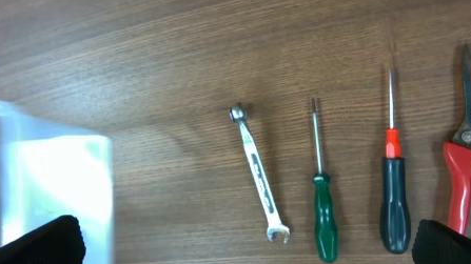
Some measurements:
Looking down the gripper's axis, how far ahead of the tips is the small wrench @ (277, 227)? Roughly is fine. Answer: 16cm.
how far left or right do the fingers have to go to be in line with the black-handled screwdriver @ (394, 219)
Roughly is fine. Answer: Right 11cm.
Which way to the green screwdriver @ (327, 227) from the tool tip, left or right? Answer: Right.
